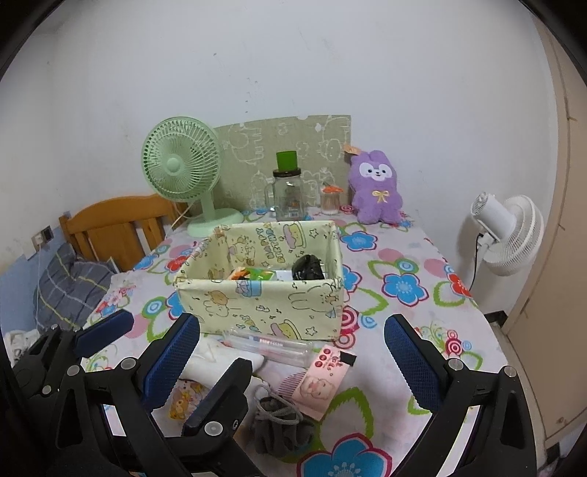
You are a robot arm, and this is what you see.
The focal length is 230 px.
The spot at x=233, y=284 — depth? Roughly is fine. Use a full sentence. From the lens, the spot at x=233, y=284 is about 226 mm away.
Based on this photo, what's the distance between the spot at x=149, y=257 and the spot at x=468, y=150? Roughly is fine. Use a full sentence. The spot at x=149, y=257 and the spot at x=468, y=150 are 1031 mm apart.
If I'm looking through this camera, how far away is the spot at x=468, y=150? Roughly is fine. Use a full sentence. The spot at x=468, y=150 has a depth from the camera of 534 mm.
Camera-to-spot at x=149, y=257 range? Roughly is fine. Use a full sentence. The camera sees the spot at x=149, y=257 at a depth of 499 mm.
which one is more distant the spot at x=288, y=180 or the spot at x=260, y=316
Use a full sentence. From the camera's viewpoint, the farther of the spot at x=288, y=180 and the spot at x=260, y=316 is the spot at x=288, y=180.
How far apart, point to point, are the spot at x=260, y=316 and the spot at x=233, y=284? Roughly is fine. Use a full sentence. In the real scene, the spot at x=260, y=316 and the spot at x=233, y=284 are separated by 52 mm, point to point.
